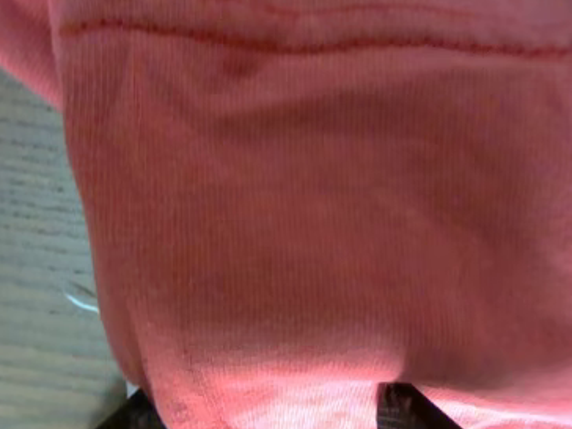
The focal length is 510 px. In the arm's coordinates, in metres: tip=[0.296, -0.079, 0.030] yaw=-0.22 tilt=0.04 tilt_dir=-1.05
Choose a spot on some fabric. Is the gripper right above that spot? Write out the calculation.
Fabric: pixel (425, 165)
Going straight down, the gripper lands at: (269, 281)
Error right in the image: about 0.028 m
Error up in the image: about 0.041 m
Image right, in the arm's axes = (cos(yaw), sin(yaw)) = (cos(-0.22), sin(-0.22)) = (0.976, -0.218)
Image up, in the arm's axes = (-sin(yaw), cos(yaw)) = (0.218, 0.976)
Move = error right * image right + error up * image up = 0.028 * (0.976, -0.218) + 0.041 * (0.218, 0.976) = (0.036, 0.034) m
Target = tip + move = (0.296, -0.079) + (0.036, 0.034) = (0.332, -0.045) m
Length of the move = sqrt(0.036^2 + 0.034^2) = 0.050 m
Lined up (within 0.02 m)? 0.050 >= 0.02, so no
